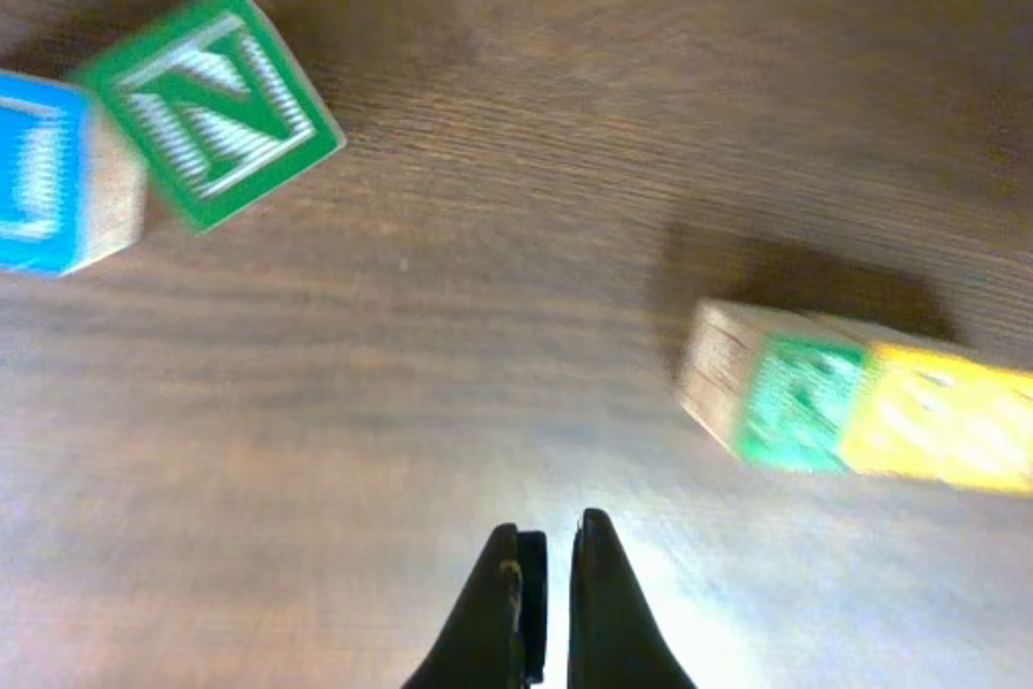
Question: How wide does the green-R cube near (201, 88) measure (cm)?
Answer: 2.9 cm

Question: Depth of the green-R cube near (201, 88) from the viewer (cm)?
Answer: 10.6 cm

